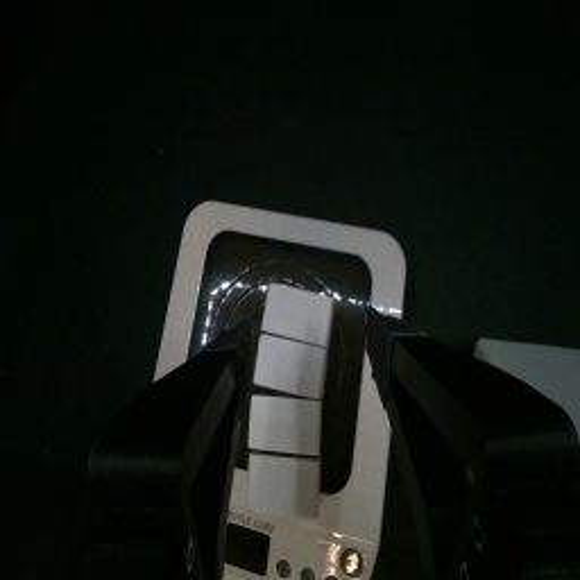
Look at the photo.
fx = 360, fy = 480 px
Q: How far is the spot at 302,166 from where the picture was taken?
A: 26 cm
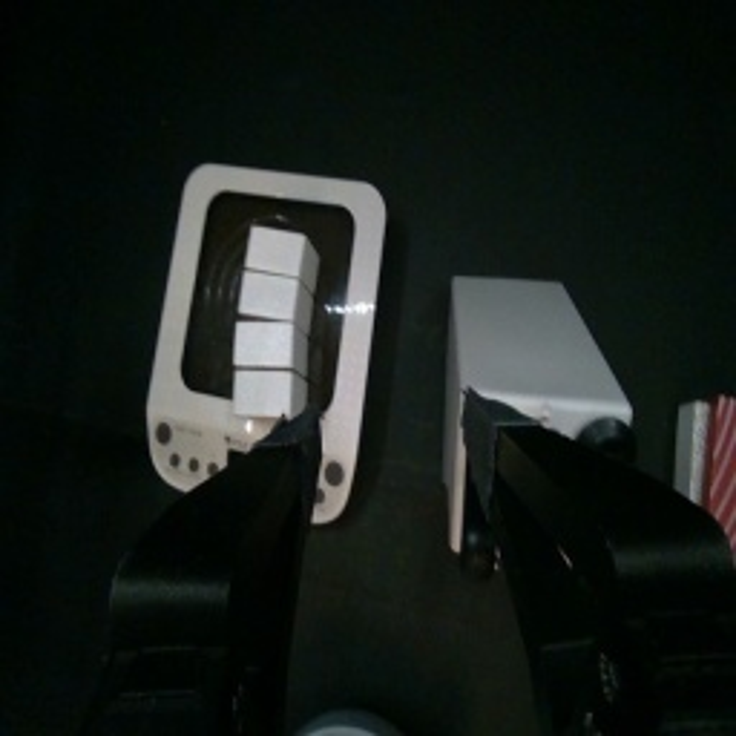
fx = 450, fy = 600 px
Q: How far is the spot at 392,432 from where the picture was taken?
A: 28 cm
